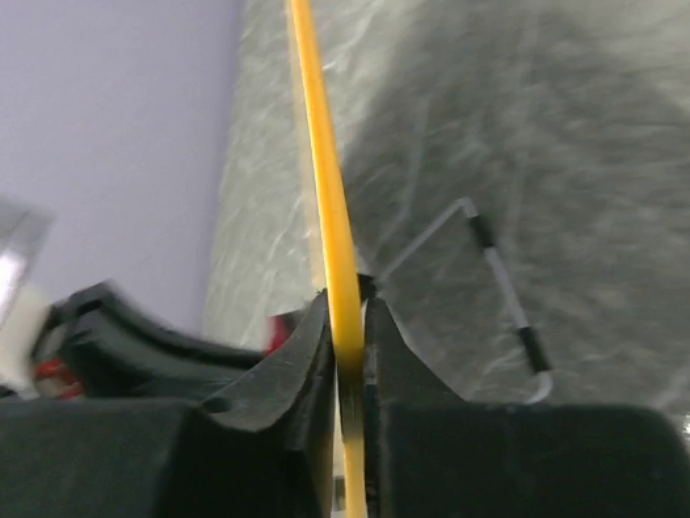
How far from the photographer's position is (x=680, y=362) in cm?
24.0

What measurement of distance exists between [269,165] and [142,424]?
0.644 meters

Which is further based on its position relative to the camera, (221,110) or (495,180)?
(221,110)

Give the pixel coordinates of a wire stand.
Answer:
(509, 298)

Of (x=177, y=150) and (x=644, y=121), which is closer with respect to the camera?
(x=644, y=121)

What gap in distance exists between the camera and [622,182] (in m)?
0.264

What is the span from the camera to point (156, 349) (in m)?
0.251

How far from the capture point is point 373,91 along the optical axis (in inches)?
18.20

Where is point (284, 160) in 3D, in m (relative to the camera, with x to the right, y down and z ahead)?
(-0.072, -0.118, 0.621)

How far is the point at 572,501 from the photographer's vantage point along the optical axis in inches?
1.19

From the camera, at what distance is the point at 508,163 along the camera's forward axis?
0.330 meters

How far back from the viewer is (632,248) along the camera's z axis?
10.20 inches

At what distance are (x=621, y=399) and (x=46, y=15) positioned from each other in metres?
0.771

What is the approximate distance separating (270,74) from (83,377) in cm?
52.5

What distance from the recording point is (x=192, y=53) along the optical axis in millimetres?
763

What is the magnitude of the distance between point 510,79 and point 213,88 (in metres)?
0.580

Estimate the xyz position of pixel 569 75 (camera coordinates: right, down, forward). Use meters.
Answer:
(0.132, -0.108, 0.290)
